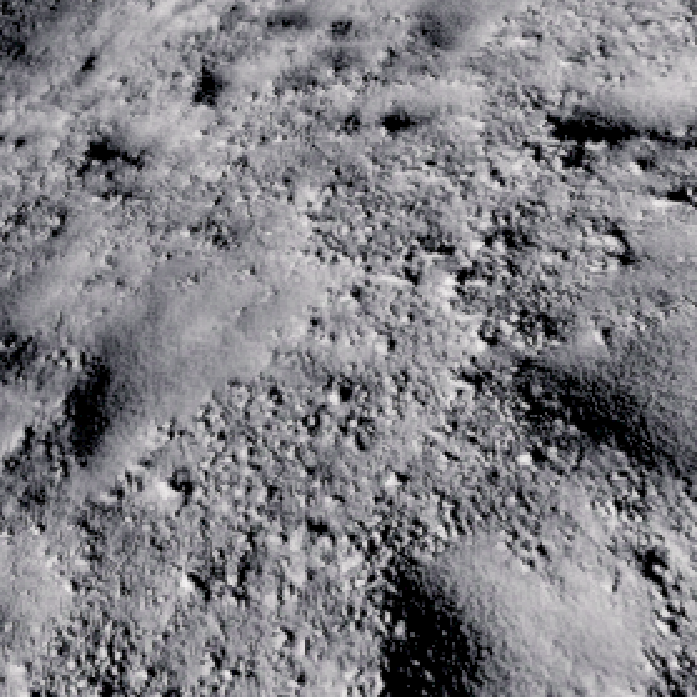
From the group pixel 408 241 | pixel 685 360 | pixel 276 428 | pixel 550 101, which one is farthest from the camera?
pixel 550 101

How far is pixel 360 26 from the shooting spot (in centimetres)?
720

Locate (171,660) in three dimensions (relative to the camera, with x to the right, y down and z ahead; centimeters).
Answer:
(-64, 112, 269)

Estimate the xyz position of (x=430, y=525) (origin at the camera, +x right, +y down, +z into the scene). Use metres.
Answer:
(0.30, 0.66, 2.89)

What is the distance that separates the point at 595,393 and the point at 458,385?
0.56 metres

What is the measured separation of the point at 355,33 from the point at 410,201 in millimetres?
2872

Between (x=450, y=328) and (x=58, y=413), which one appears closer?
(x=450, y=328)

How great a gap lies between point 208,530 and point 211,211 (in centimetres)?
292

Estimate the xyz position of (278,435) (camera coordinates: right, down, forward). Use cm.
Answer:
(-32, 40, 352)

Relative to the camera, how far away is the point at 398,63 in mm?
6360

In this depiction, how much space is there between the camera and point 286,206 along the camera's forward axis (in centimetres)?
527

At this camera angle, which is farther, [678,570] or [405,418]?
[405,418]

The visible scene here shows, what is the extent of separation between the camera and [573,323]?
11.7ft

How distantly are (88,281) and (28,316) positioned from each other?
44cm

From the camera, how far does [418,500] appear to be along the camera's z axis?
3000mm

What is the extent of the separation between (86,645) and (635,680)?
76.2 inches

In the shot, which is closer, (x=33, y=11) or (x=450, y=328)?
(x=450, y=328)

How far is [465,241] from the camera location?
4.31 meters

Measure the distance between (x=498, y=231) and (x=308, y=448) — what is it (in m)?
1.64

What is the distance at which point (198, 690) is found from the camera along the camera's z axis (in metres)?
2.56

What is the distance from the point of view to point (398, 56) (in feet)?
21.2

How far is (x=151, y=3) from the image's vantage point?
386 inches

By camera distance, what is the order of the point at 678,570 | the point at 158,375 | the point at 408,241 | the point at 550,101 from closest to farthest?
the point at 678,570
the point at 158,375
the point at 408,241
the point at 550,101
